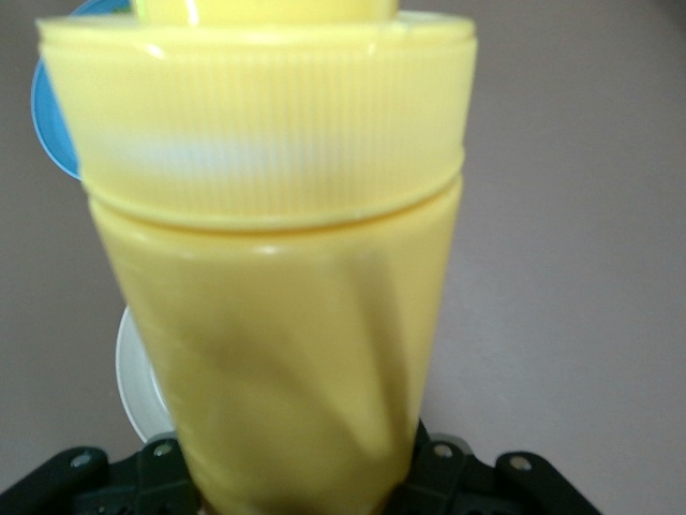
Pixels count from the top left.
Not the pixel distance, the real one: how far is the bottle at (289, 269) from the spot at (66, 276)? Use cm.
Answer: They're about 39.9 centimetres apart.
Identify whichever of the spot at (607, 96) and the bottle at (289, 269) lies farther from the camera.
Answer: Looks like the spot at (607, 96).
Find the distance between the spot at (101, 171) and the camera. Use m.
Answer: That's 0.068 metres.
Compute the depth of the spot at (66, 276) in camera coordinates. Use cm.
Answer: Around 38.1 centimetres.
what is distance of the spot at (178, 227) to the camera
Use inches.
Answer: It's roughly 2.7 inches from the lens.
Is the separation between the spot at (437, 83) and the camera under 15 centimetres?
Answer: no
